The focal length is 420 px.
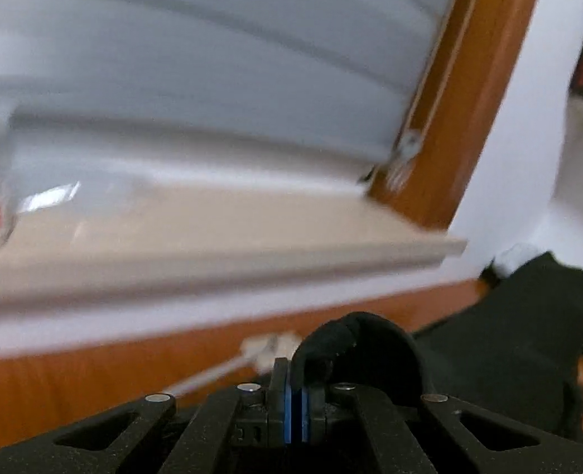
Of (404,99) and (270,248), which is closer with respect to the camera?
(270,248)

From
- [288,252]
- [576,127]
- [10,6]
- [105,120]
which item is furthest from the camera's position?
[576,127]

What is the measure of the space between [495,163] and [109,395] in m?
0.700

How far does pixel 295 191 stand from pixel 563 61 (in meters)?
0.684

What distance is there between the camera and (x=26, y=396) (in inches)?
8.42

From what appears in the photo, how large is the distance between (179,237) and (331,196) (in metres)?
0.270

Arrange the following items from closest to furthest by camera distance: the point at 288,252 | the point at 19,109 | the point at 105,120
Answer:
the point at 19,109 → the point at 105,120 → the point at 288,252

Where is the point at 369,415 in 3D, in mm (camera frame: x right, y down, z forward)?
(17, 38, 82)

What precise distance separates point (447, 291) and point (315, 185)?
322mm

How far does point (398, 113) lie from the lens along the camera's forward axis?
0.544 meters

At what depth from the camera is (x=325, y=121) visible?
18.31 inches

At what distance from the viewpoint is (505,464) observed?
5.8 cm

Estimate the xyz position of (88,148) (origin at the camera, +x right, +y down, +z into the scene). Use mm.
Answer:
(-155, -70, 288)

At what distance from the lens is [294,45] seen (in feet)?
1.262

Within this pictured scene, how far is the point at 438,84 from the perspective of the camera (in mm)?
525

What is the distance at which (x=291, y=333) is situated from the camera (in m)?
0.387

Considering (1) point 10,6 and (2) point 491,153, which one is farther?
(2) point 491,153

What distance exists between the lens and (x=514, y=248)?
87.0cm

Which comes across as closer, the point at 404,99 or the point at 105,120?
the point at 105,120

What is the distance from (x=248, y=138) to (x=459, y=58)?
0.322m

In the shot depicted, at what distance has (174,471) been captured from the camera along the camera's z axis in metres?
0.060

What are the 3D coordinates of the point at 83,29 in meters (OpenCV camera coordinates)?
(-0.152, -0.154, 0.250)

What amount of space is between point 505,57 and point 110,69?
0.506m
